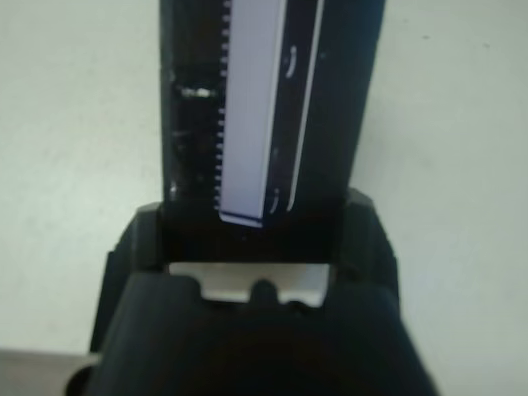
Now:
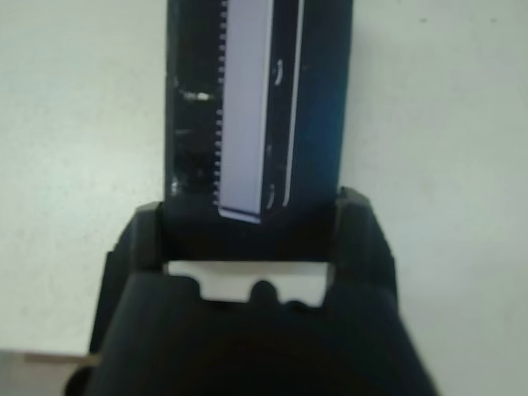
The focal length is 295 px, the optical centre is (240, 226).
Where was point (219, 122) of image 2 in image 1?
moved
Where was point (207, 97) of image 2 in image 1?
moved
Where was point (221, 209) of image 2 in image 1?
moved
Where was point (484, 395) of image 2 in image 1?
[492, 370]
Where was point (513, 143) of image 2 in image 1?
[513, 142]
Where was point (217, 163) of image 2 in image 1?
moved
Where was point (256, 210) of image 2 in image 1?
moved
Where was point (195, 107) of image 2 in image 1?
moved
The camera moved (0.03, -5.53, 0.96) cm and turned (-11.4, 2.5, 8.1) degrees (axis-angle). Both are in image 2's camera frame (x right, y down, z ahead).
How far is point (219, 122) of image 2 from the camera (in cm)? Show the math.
In image 1: it moved, so can't triangulate
Estimated depth ≈ 9.5 cm
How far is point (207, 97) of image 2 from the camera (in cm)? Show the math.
In image 1: it moved, so can't triangulate
Estimated depth ≈ 9.5 cm
